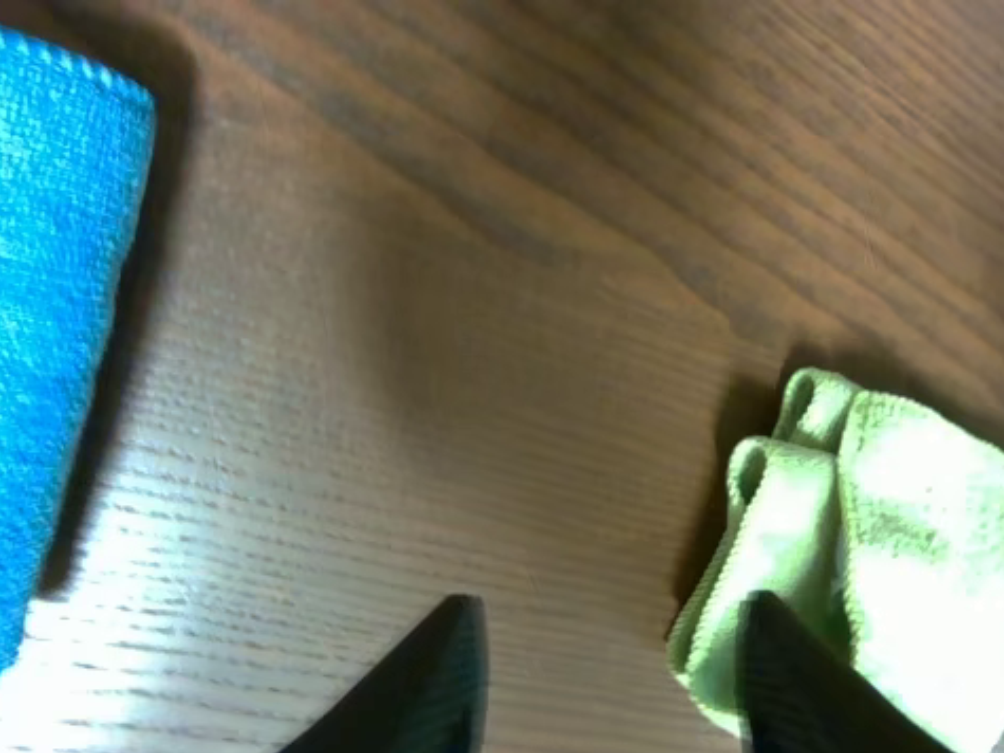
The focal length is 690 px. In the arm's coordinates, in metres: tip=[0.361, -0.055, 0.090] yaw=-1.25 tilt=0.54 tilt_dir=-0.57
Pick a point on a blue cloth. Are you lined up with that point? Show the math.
Blue cloth: at (32, 117)
Spot straight below the gripper: (438, 461)
Gap right in the picture ≈ -0.074 m
Gap up in the picture ≈ 0.074 m
Picture right, in the arm's axes = (cos(yaw), sin(yaw)) = (cos(-1.25), sin(-1.25)) = (0.315, -0.949)
Picture up, in the arm's axes = (-sin(yaw), cos(yaw)) = (0.949, 0.315)
Move = gap right × picture right + gap up × picture up = -0.074 × (0.315, -0.949) + 0.074 × (0.949, 0.315) = (0.047, 0.094) m
New position = tip + move = (0.361, -0.055) + (0.047, 0.094) = (0.408, 0.039) m
Distance to move = √(0.047² + 0.094²) = 0.105 m
Lined up (within 0.02 m)? 0.105 ≥ 0.02, so no
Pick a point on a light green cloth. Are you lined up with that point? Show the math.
Light green cloth: at (916, 540)
Spot straight below the gripper: (438, 461)
Gap right in the picture ≈ 0.132 m
Gap up in the picture ≈ -0.027 m
Picture right, in the arm's axes = (cos(yaw), sin(yaw)) = (cos(-1.25), sin(-1.25)) = (0.315, -0.949)
Picture up, in the arm's axes = (-sin(yaw), cos(yaw)) = (0.949, 0.315)
Move = gap right × picture right + gap up × picture up = 0.132 × (0.315, -0.949) + (-0.027) × (0.949, 0.315) = (0.016, -0.134) m
New position = tip + move = (0.361, -0.055) + (0.016, -0.134) = (0.377, -0.189) m
Distance to move = √(0.016² + (-0.134)²) = 0.135 m
Lined up (within 0.02 m)? 0.135 ≥ 0.02, so no
